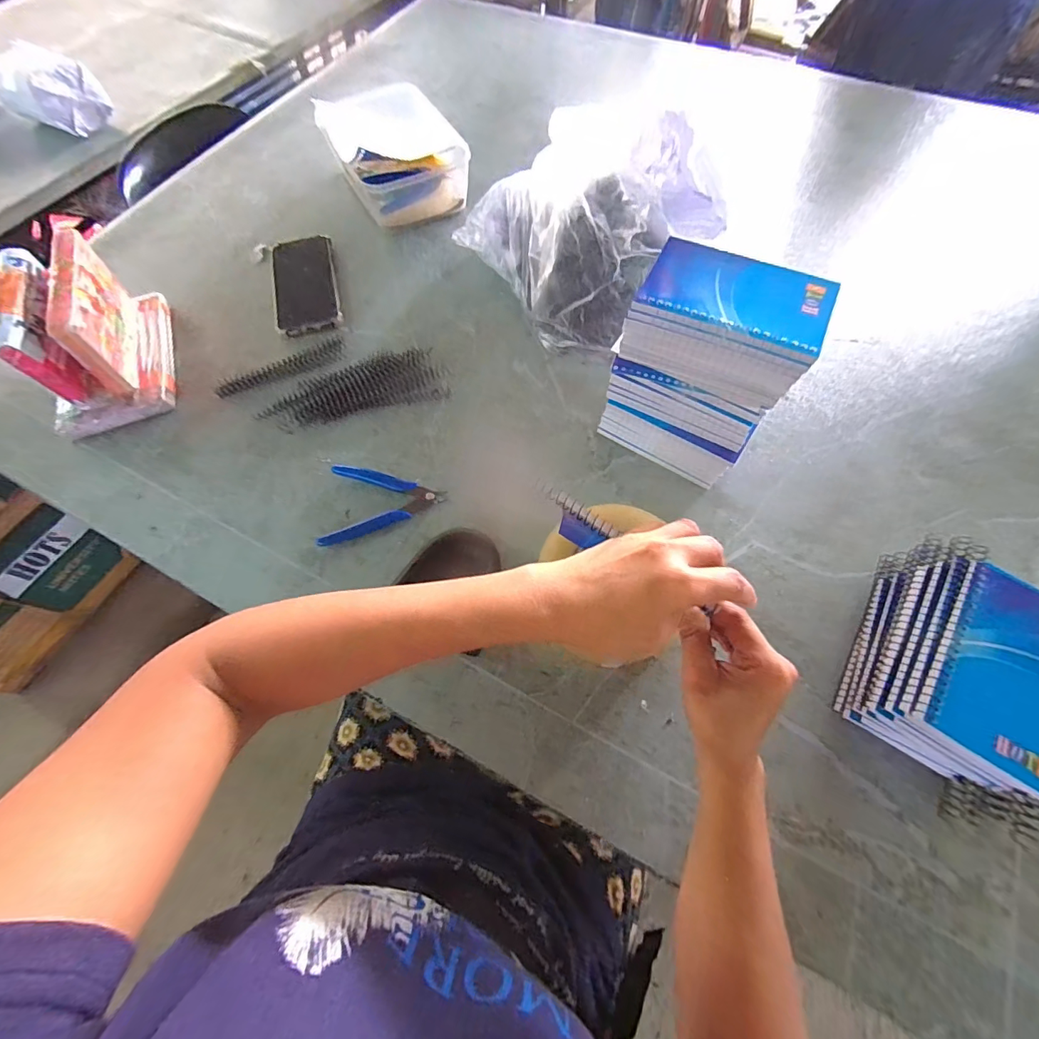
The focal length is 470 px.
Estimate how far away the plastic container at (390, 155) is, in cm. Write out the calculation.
Edges: (368, 90), (441, 217)
True size parallel to the image plane ≈ 21.5 cm
Apparent size = √((441 - 368)² + (217 - 90)²) = 146 px
Distance = focal length × true size / apparent size = 470 × 21.5 / 146 = 69.2 cm
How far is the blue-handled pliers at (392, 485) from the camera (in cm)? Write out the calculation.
Edges: (316, 545), (443, 496)
True size parallel to the image plane ≈ 13.6 cm
Apparent size = √((443 - 316)² + (545 - 496)²) = 136 px
Distance = focal length × true size / apparent size = 470 × 13.6 / 136 = 47.0 cm
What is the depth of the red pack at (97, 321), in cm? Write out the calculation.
Edges: (57, 226), (131, 396)
True size parallel to the image plane ≈ 20.5 cm
Apparent size = √((131 - 57)² + (396 - 226)²) = 185 px
Distance = focal length × true size / apparent size = 470 × 20.5 / 185 = 52.1 cm
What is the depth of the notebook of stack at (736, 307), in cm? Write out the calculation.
Edges: (653, 265), (828, 324)
True size parallel to the image plane ≈ 13.5 cm
Apparent size = √((828 - 653)² + (324 - 265)²) = 185 px
Distance = focal length × true size / apparent size = 470 × 13.5 / 185 = 34.3 cm
